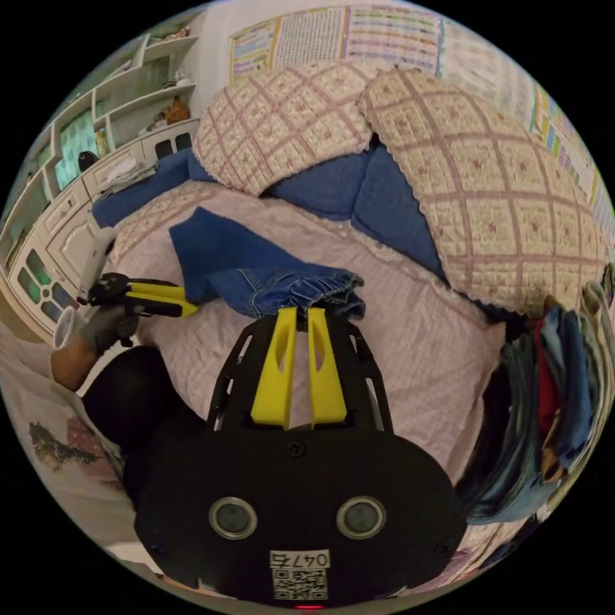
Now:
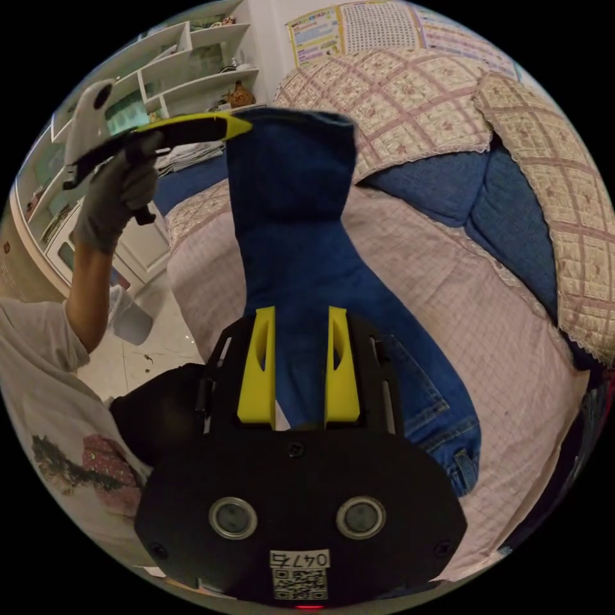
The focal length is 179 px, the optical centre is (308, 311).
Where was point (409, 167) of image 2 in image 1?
[296, 177]
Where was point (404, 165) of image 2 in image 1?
[292, 176]
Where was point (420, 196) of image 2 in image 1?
[306, 200]
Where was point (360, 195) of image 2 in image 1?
[260, 205]
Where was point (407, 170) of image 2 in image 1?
[294, 180]
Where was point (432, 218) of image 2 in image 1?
[319, 216]
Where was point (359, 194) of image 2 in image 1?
[259, 204]
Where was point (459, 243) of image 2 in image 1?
[337, 233]
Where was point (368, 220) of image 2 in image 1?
[258, 227]
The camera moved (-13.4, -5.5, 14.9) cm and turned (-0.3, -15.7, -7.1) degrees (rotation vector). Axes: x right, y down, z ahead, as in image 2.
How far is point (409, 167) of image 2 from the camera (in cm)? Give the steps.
Match in image 1: (296, 177)
Lens distortion: too large to triangulate
Depth by eye: about 37.5 cm
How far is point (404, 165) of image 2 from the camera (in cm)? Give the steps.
Match in image 1: (292, 176)
Lens distortion: too large to triangulate
Depth by eye: about 37.9 cm
